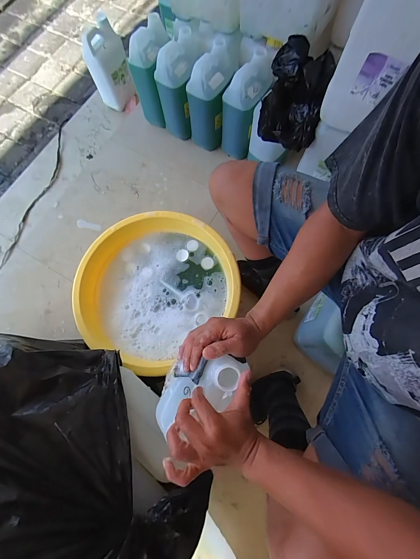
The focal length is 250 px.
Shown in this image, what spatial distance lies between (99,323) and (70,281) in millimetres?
287

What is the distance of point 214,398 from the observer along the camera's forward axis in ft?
1.321

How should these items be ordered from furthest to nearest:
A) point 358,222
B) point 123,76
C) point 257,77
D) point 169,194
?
point 123,76 → point 169,194 → point 257,77 → point 358,222

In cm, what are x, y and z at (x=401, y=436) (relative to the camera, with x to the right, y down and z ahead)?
(27.5, 22.6, 36.5)

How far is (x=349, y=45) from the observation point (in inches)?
21.50

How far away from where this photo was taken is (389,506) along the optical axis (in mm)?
286

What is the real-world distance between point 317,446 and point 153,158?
1.136 metres

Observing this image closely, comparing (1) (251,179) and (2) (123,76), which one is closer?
(1) (251,179)

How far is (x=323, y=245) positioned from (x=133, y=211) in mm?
845

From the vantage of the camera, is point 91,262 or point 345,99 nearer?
point 345,99

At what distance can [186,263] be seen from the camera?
0.838 m

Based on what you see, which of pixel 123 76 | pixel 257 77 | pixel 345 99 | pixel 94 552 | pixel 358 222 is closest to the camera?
pixel 358 222

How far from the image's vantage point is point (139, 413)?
0.587m

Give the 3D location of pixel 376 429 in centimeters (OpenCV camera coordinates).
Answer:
(24.9, 22.5, 37.9)

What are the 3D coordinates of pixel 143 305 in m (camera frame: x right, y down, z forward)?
(-0.212, 0.084, 0.811)

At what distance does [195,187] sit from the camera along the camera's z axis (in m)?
1.058

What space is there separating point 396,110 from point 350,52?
0.463m

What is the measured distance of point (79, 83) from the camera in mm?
1680

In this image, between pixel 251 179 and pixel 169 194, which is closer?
pixel 251 179

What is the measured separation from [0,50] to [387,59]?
256.3 centimetres

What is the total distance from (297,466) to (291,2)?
1072 mm

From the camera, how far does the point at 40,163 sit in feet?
4.264

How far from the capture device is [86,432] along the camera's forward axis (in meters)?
0.469
